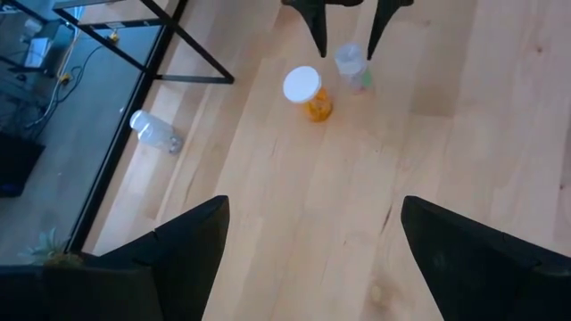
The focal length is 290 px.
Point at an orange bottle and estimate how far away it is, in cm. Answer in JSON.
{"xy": [304, 92], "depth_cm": 32.8}
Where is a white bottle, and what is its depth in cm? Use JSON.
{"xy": [157, 135], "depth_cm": 44.5}
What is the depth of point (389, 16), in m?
0.264
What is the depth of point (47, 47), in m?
2.743
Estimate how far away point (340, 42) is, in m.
0.409
